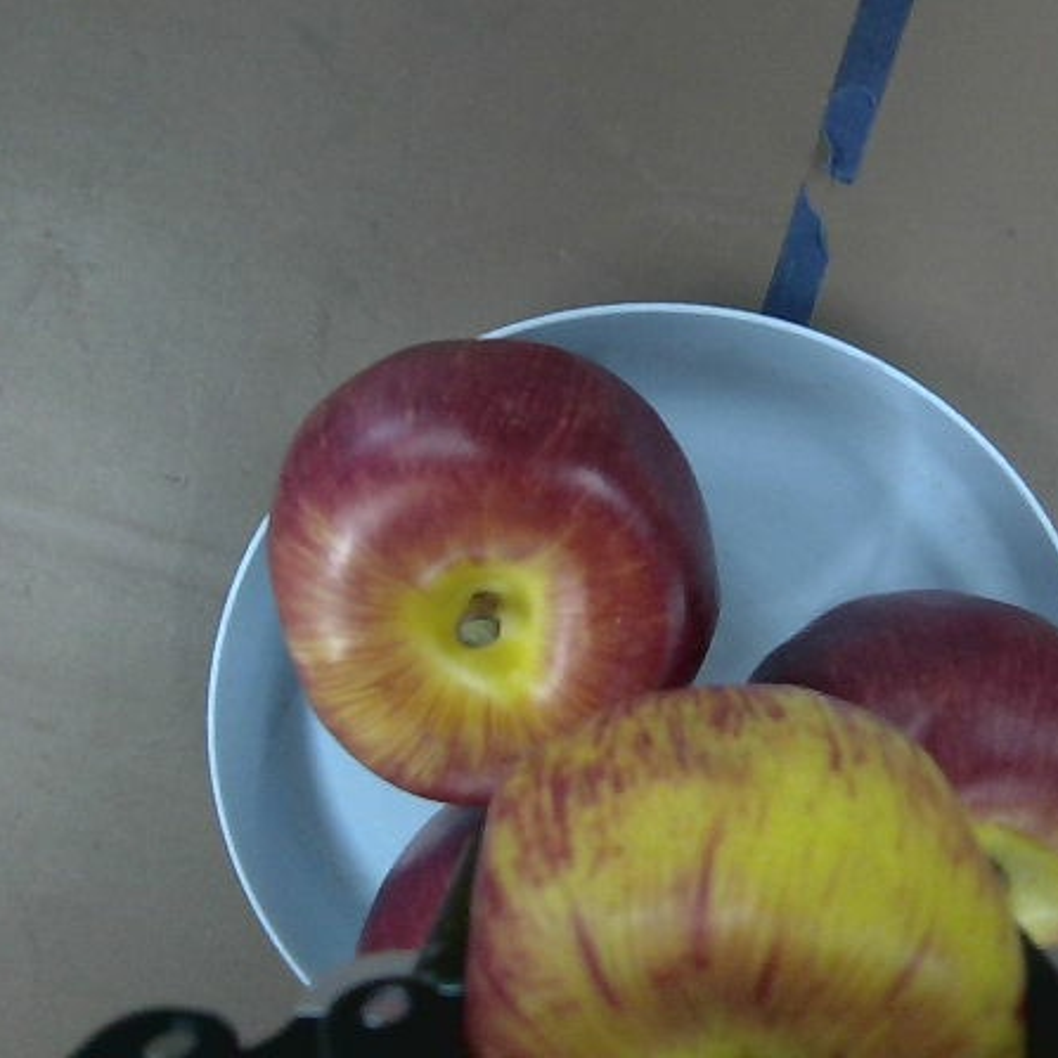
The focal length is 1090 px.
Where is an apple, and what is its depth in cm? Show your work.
Pixel: (739, 893)
Endpoints: (476, 872), (997, 872)
Span in the image = 997 - 476 = 521 px
Real span ≈ 5.4 cm
Distance from the camera = focal length · real span / span in the image = 1090 · 5.4 / 521 = 11.3 cm
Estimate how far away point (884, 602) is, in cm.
18.5
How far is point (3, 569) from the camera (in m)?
0.241
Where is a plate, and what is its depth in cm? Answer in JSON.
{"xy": [929, 467], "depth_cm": 21.9}
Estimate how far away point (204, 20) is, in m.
0.218
